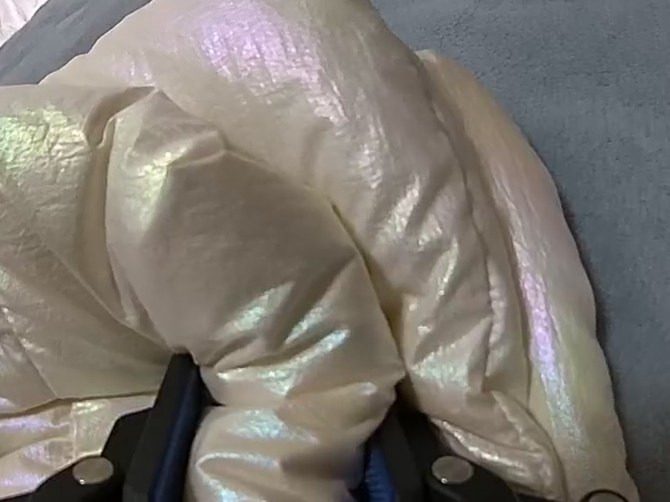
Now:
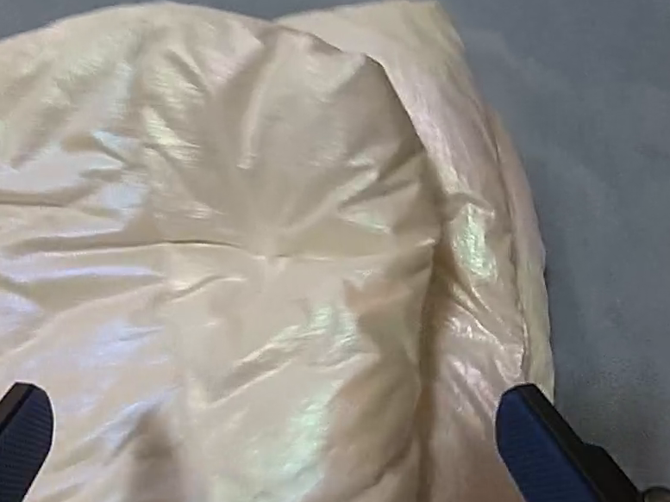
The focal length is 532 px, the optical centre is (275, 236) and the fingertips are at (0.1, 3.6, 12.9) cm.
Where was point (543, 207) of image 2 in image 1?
[575, 185]
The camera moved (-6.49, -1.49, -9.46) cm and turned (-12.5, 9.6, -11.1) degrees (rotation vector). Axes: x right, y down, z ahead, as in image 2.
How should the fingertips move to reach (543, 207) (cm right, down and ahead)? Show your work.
Match in image 1: (575, 185)
Lens distortion: large, but it mostly cancels out here
Corrected for the turn = (575, 185) rotated by (12.5, -9.6, 11.1) degrees = (489, 122)
Shift in y = 122 - 207 = -85 px
Pixels from centre = 122 - 236 = -114 px
Depth = (focal length * move down - pixels from centre * move ahead) / shift = (532 * (-1.49) - (-114) * (-9.46)) / (-85) = (-792.68 - 1078.44) / (-85) = -1871.12 / (-85) = 22.0 cm
Right of the camera ~ 12.2 cm
Down from the camera ~ -1.3 cm
Offset = (right, down, depth) - fingertips = (12.2, -1.3, 22.0) - (0.1, 3.6, 12.9) = (12.1, -4.9, 9.1) cm
Between the fingers? no
